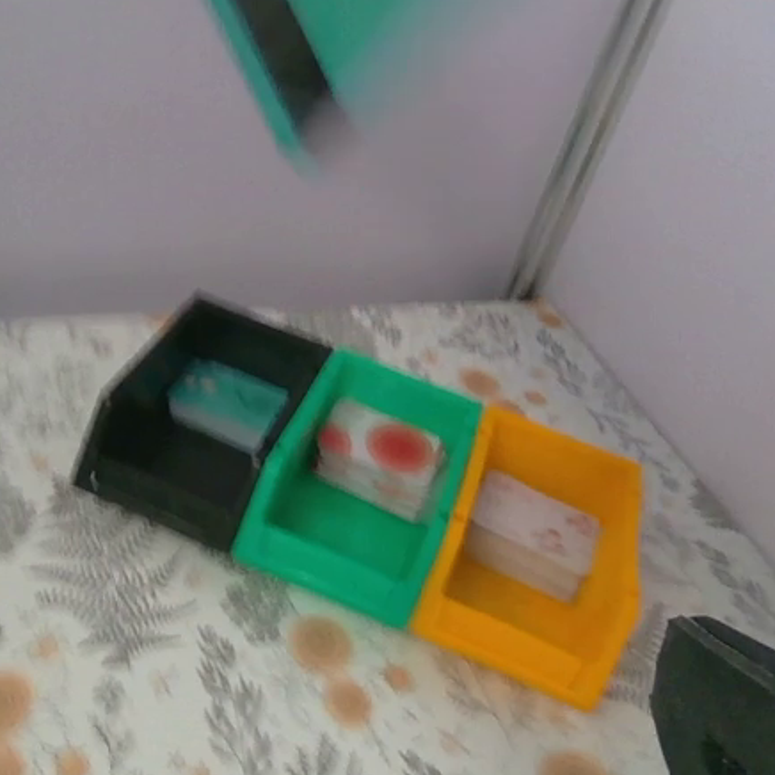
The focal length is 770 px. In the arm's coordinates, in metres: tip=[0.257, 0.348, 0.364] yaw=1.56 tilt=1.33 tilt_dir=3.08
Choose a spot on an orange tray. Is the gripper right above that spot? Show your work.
Orange tray: pixel (505, 639)
Spot straight below the gripper: below the picture
Gap right in the picture ~ 0.178 m
Gap up in the picture ~ 0.212 m
Picture right, in the arm's axes = (cos(yaw), sin(yaw)) = (cos(1.56), sin(1.56)) = (0.011, 1.000)
Picture up, in the arm's axes = (-sin(yaw), cos(yaw)) = (-1.000, 0.011)
Move = gap right * picture right + gap up * picture up = 0.178 * (0.011, 1.000) + 0.212 * (-1.000, 0.011) = (-0.210, 0.180) m
Goal = tip + move = (0.257, 0.348) + (-0.210, 0.180) = (0.047, 0.528) m
Distance to move = sqrt((-0.210)**2 + 0.180**2) = 0.277 m
Lined up (within 0.02 m)? 0.277 >= 0.02, so no
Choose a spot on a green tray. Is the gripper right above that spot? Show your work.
Green tray: pixel (311, 550)
Spot straight below the gripper: below the picture
Gap right in the picture ~ 0.055 m
Gap up in the picture ~ 0.258 m
Picture right, in the arm's axes = (cos(yaw), sin(yaw)) = (cos(1.56), sin(1.56)) = (0.011, 1.000)
Picture up, in the arm's axes = (-sin(yaw), cos(yaw)) = (-1.000, 0.011)
Move = gap right * picture right + gap up * picture up = 0.055 * (0.011, 1.000) + 0.258 * (-1.000, 0.011) = (-0.257, 0.058) m
Goal = tip + move = (0.257, 0.348) + (-0.257, 0.058) = (0.000, 0.406) m
Distance to move = sqrt((-0.257)**2 + 0.058**2) = 0.263 m
Lined up (within 0.02 m)? 0.263 >= 0.02, so no
